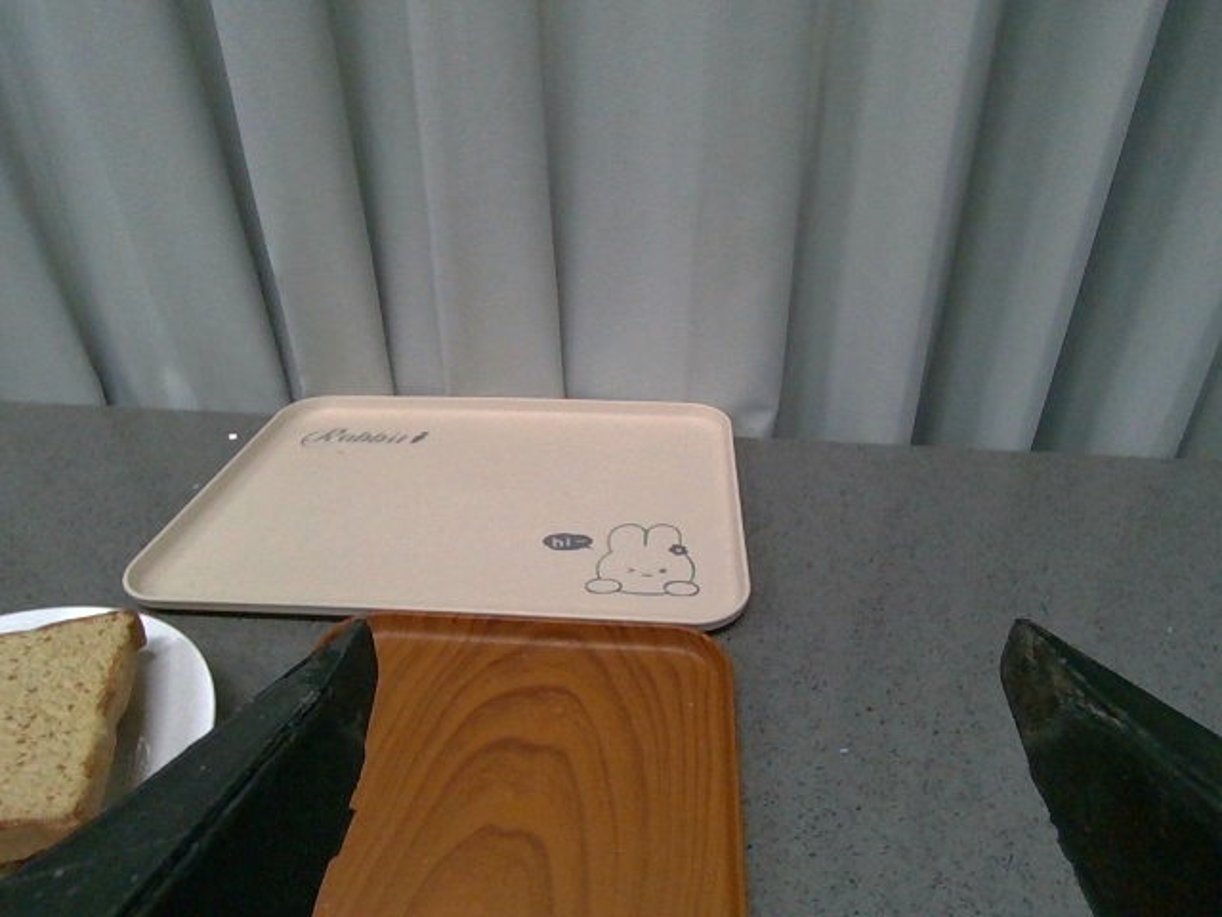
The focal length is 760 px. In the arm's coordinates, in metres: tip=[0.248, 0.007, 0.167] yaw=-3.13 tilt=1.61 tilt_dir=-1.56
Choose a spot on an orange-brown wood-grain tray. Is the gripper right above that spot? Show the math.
Orange-brown wood-grain tray: pixel (548, 774)
Spot straight below the gripper: below the picture
Offset right in the picture: about -0.043 m
Offset up in the picture: about 0.165 m
Picture right, in the arm's axes = (cos(yaw), sin(yaw)) = (cos(-3.13), sin(-3.13)) = (-1.000, -0.012)
Picture up, in the arm's axes = (-sin(yaw), cos(yaw)) = (0.012, -1.000)
Move = offset right * picture right + offset up * picture up = -0.043 * (-1.000, -0.012) + 0.165 * (0.012, -1.000) = (0.045, -0.164) m
Target = tip + move = (0.248, 0.007) + (0.045, -0.164) = (0.293, -0.157) m
Distance to move = sqrt(0.045^2 + (-0.164)^2) = 0.170 m
Lined up (within 0.02 m)? 0.170 >= 0.02, so no
